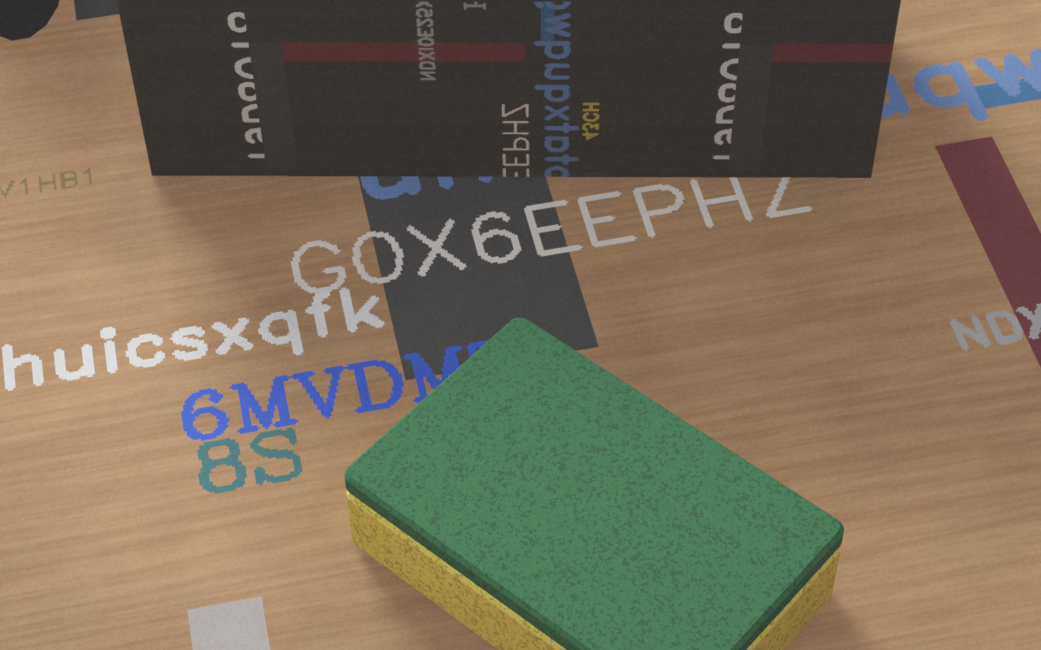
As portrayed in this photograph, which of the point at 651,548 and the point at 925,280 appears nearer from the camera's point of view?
the point at 651,548

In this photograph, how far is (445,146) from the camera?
0.566 m

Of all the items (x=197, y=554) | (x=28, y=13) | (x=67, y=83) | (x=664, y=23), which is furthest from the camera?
(x=67, y=83)

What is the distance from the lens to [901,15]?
2.019 ft

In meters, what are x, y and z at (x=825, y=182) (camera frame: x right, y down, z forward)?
(0.081, -0.038, 0.574)

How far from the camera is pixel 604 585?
46.0cm

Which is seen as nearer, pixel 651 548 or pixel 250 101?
pixel 651 548

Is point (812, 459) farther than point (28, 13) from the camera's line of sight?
Yes

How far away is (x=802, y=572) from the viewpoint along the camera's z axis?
0.462 meters

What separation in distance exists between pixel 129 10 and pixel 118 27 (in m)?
0.086

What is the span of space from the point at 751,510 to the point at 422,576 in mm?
75

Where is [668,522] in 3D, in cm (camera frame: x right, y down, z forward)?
(3.2, 4.3, 47.1)

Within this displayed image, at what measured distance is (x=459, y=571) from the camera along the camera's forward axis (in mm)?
468

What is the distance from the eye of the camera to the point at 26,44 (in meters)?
0.611

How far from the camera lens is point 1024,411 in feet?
1.719

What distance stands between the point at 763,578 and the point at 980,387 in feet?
0.325

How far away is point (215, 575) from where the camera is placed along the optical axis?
0.496m

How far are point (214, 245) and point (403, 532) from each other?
11.9 cm

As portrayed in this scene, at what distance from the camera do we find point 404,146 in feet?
1.859

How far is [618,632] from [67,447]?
0.150 metres

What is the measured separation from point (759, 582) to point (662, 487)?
0.104 ft

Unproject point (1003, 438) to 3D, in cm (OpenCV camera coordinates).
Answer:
(11.6, 2.7, 51.9)

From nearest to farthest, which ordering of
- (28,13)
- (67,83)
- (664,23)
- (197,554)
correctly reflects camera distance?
(28,13) < (197,554) < (664,23) < (67,83)
